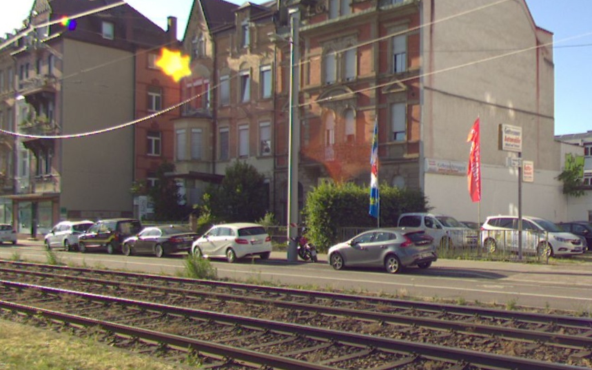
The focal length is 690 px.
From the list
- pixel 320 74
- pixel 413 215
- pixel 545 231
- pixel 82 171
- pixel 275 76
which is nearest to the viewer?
pixel 545 231

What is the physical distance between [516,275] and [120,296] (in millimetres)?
12213

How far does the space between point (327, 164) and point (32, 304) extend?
1070 inches

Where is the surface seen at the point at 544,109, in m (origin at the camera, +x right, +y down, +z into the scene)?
(16.44, -4.93, 43.73)

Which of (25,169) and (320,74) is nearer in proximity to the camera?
(320,74)

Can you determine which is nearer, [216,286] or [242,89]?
[216,286]

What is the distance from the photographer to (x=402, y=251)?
2206 cm

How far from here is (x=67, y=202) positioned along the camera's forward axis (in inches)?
2174

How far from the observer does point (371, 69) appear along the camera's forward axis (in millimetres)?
38295

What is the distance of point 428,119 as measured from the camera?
35940 mm

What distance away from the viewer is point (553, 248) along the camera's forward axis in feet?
84.3

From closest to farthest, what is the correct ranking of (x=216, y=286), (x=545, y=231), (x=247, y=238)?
(x=216, y=286)
(x=545, y=231)
(x=247, y=238)

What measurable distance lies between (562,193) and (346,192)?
66.8 feet

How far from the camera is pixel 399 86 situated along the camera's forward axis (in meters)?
36.7

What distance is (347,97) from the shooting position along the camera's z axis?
3945cm

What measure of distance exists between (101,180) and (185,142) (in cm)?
985

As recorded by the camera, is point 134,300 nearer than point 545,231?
Yes

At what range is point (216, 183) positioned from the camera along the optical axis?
47.2 metres

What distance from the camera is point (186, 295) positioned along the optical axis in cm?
1394

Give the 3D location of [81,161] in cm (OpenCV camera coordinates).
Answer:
(-1588, -171, 5600)

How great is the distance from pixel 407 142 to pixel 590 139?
142 feet

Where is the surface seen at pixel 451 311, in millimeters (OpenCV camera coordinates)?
(2492, 1987, 10794)

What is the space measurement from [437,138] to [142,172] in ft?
97.7
